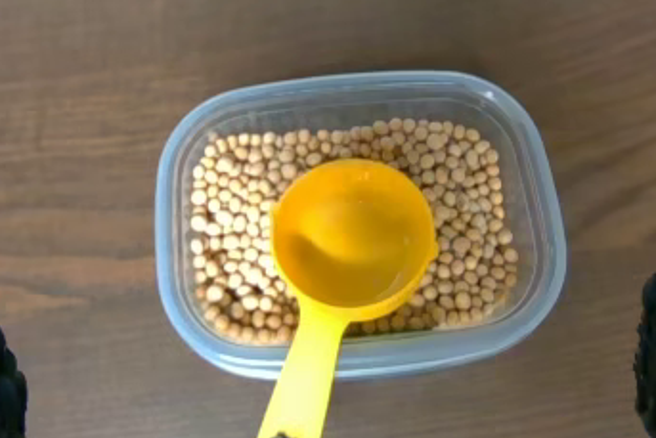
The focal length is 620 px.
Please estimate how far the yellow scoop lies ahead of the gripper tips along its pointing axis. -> 15.1 centimetres
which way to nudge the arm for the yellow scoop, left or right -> right
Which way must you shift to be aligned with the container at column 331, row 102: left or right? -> right
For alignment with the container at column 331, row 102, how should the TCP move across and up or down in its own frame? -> 1.0 centimetres to the right, 2.4 centimetres down
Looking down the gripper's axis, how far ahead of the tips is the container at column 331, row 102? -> 18.3 centimetres
